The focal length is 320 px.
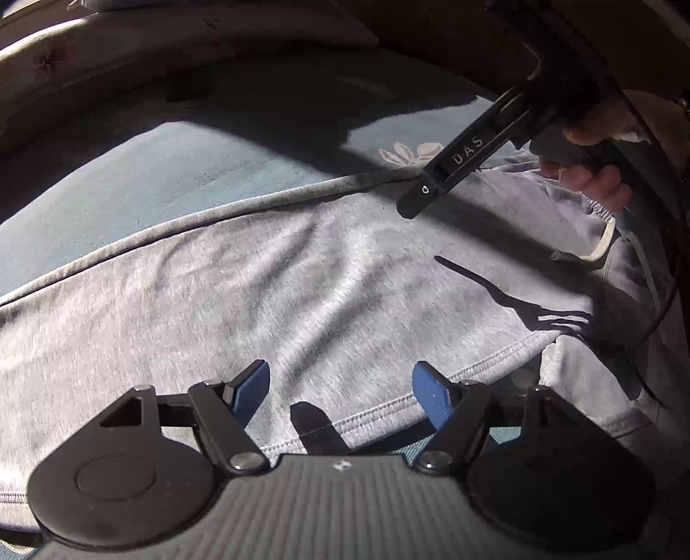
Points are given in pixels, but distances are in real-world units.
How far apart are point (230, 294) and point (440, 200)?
0.719 feet

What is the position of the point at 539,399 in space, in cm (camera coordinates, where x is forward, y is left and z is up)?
(7.9, -5.9, -3.2)

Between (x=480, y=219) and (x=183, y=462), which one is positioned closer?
(x=183, y=462)

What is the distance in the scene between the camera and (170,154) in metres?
0.287

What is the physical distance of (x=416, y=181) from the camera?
0.315 m

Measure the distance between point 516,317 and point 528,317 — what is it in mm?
12

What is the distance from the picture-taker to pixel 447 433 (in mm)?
70

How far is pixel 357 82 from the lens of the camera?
1.723 feet

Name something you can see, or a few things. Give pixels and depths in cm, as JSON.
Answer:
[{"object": "white drawstring", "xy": [604, 246], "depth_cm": 30.6}, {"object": "grey knit garment", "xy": [302, 280], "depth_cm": 20.9}, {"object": "teal sheet", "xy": [151, 172], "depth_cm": 26.3}]

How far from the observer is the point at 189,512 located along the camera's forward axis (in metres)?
0.042

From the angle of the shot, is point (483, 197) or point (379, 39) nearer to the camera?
point (483, 197)

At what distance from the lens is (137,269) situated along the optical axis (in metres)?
0.189

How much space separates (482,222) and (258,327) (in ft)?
0.764

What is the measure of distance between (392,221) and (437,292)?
0.077 meters

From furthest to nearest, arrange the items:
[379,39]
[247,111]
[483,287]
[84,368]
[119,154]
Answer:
[379,39], [247,111], [119,154], [483,287], [84,368]

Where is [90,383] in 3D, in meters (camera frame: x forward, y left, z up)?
(0.137, 0.142, -0.053)

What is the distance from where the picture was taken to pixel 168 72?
1.487 ft

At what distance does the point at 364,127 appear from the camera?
1.255 feet
